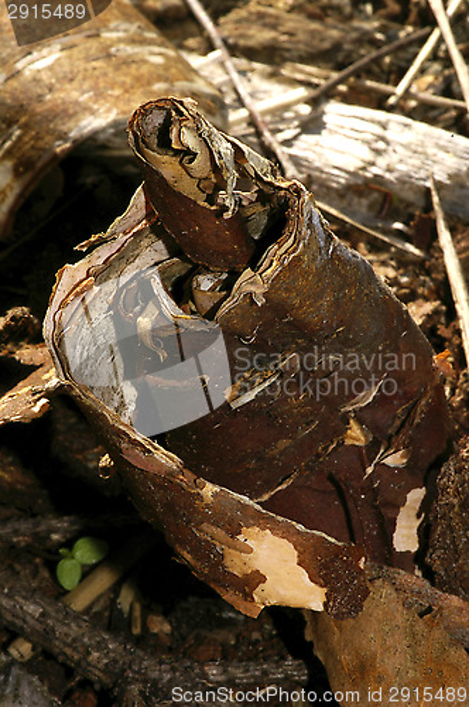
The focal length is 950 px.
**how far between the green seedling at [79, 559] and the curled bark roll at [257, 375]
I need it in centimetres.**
About 7.7 cm.

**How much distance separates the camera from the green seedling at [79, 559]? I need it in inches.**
Maybe 8.7 in.

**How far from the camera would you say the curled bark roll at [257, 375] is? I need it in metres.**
The depth is 0.173 m.

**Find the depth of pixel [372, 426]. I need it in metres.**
Maybe 0.186 m.

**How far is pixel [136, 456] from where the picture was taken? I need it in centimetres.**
Looks like 16.3 cm.

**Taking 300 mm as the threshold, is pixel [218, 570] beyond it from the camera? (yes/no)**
no

